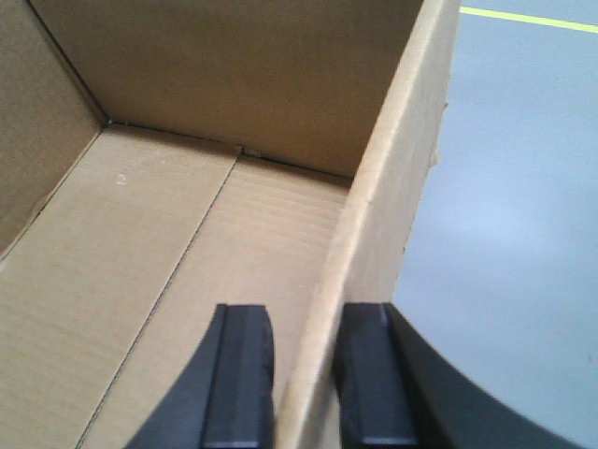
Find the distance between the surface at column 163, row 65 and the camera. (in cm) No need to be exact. The depth is 33 cm.
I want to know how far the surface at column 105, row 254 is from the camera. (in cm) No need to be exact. It's about 34 cm away.
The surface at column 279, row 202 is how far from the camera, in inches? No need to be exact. Looks like 14 in.
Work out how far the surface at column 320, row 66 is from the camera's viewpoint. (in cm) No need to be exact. I'd estimate 28 cm.
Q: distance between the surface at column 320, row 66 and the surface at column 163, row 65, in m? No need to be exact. Close to 0.12 m.
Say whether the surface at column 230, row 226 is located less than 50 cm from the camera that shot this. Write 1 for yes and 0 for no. 1
